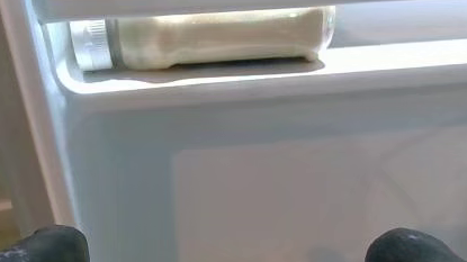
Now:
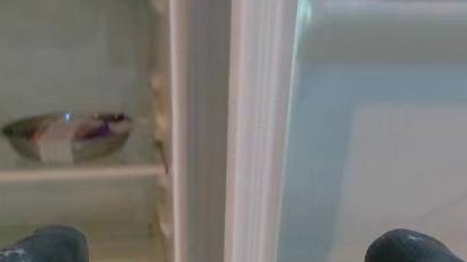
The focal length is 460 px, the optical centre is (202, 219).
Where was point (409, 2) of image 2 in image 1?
[175, 86]
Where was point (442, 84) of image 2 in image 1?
[247, 129]
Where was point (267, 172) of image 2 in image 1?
hidden
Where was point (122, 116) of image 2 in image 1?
out of view
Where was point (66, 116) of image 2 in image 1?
out of view
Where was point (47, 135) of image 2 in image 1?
out of view
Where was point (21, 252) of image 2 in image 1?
on the gripper
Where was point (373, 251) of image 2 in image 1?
on the gripper
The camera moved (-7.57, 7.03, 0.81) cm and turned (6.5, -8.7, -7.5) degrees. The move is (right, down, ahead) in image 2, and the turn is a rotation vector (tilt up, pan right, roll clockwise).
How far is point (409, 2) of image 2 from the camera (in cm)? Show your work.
Same point in image 1: (175, 86)
Lens distortion: small
Corrected for the turn = (175, 86) rotated by (-6.5, 8.7, 7.5) degrees = (259, 143)
Disparity in x = 259 - 409 = -150 px
Pixels from centre = 259 - 202 = 57 px
Depth = (focal length * move right - pixels from centre * move ahead) / disparity = (460 * (-7.57) - 57 * 0.81) / (-150) = (-3482.2 - 46.17) / (-150) = -3528.37 / (-150) = 23.5 cm
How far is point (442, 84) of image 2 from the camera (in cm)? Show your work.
Same point in image 1: (247, 129)
Lens distortion: small
Corrected for the turn = (247, 129) rotated by (-6.5, 8.7, 7.5) degrees = (326, 192)
Disparity in x = 326 - 442 = -116 px
Pixels from centre = 326 - 202 = 124 px
Depth = (focal length * move right - pixels from centre * move ahead) / disparity = (460 * (-7.57) - 124 * 0.81) / (-116) = (-3482.2 - 100.44) / (-116) = -3582.64 / (-116) = 30.9 cm
